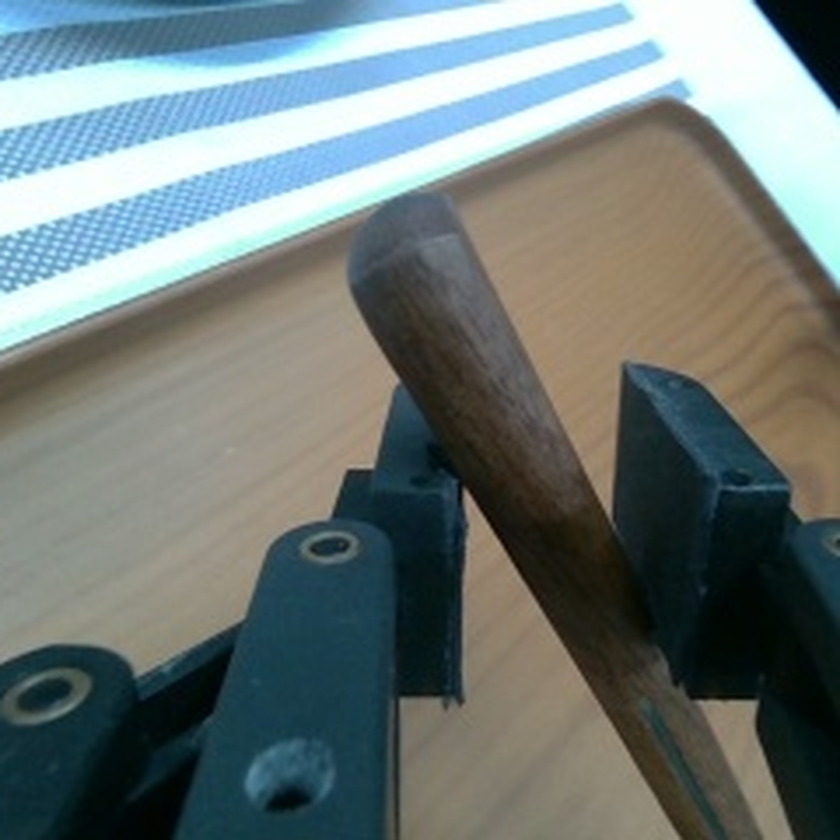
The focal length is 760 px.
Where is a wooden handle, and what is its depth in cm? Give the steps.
Pixel: (498, 463)
Edge pixels: (508, 550), (599, 505)
Size in pixels = √((599 − 508)² + (550 − 505)²) = 102 px
Real size ≈ 1.1 cm
Distance from the camera = focal length × real size / size in pixels = 760 × 1.1 / 102 = 8.2 cm
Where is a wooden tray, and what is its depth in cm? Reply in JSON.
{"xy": [50, 502], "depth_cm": 12.8}
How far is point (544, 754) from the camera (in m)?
0.161
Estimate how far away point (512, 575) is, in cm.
17.6
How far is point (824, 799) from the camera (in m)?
0.065
